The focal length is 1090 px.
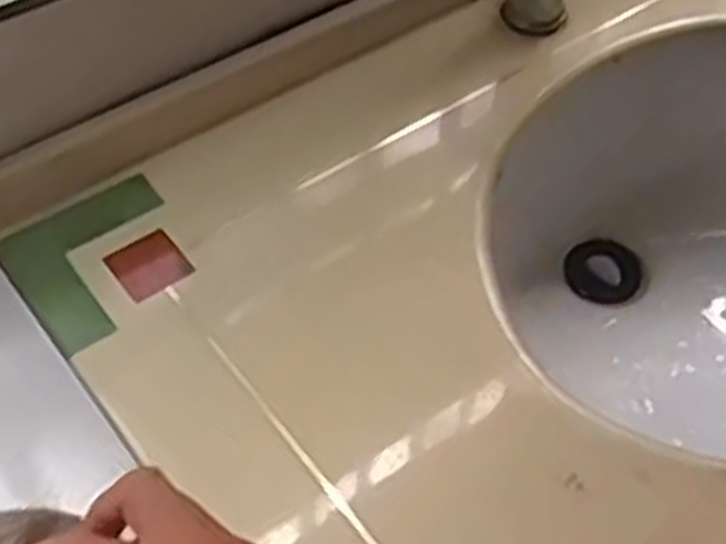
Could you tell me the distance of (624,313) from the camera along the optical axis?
2.718 ft

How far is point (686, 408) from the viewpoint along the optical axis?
0.787 metres

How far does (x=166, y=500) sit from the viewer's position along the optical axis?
44.3 centimetres

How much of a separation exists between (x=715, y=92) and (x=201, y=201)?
1.499 feet

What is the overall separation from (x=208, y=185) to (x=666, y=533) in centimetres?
56.7

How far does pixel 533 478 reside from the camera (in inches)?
21.75

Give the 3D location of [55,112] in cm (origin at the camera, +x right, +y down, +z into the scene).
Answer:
(-19.9, -10.5, 71.5)

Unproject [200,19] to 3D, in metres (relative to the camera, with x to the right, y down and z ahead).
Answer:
(-0.103, -0.160, 0.685)

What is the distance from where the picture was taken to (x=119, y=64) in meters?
0.703

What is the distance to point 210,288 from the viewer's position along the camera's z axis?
3.323ft

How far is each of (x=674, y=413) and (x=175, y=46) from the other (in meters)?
0.434

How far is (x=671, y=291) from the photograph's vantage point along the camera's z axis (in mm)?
832

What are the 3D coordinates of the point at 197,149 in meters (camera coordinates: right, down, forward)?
(-0.146, -0.110, 0.971)

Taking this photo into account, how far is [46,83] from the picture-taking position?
703 mm

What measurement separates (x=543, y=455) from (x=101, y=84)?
37.2cm

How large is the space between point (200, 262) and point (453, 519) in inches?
20.44

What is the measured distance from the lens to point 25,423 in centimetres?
104.7
